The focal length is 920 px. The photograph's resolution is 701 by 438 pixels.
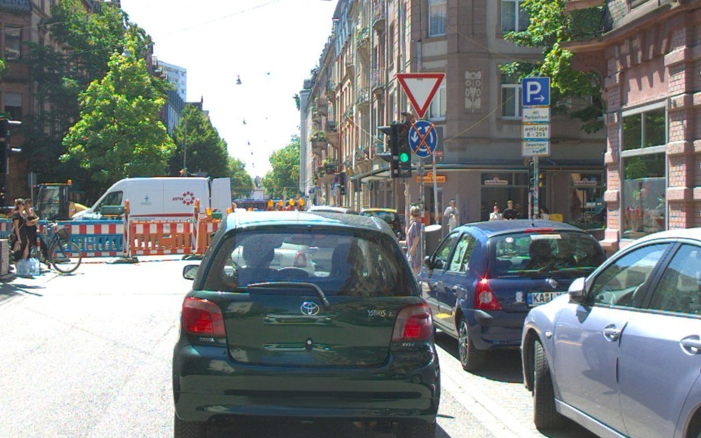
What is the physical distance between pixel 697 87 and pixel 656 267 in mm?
10247

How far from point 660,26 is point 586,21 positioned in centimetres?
421

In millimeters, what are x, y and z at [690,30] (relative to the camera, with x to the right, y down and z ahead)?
(5387, -2864, 15082)

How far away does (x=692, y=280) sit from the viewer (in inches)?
200

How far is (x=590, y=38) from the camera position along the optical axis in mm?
18765

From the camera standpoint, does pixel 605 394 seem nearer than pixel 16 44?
Yes

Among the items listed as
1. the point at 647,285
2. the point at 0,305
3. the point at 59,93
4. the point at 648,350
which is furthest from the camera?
the point at 59,93

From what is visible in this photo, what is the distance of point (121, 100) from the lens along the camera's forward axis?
44491 millimetres

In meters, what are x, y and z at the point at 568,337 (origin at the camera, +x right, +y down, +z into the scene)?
(1.42, 0.74, 6.18)

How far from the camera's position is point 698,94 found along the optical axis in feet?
48.2

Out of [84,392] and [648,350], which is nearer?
[648,350]

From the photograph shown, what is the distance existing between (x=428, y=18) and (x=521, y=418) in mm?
36222

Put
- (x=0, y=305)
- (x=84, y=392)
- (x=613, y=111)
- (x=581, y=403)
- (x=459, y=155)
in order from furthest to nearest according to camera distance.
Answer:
(x=459, y=155), (x=613, y=111), (x=0, y=305), (x=84, y=392), (x=581, y=403)

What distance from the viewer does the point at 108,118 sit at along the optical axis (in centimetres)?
4647

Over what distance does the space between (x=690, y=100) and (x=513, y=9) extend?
2702cm

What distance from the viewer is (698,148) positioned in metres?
14.7

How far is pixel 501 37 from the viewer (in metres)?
40.7

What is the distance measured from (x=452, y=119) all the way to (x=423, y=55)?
330 cm

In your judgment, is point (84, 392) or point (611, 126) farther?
point (611, 126)

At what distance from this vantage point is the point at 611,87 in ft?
59.2

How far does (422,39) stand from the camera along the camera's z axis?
4179 centimetres

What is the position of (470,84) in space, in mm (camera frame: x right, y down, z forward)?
(5201, -5575, 40596)

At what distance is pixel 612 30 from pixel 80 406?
1368 cm
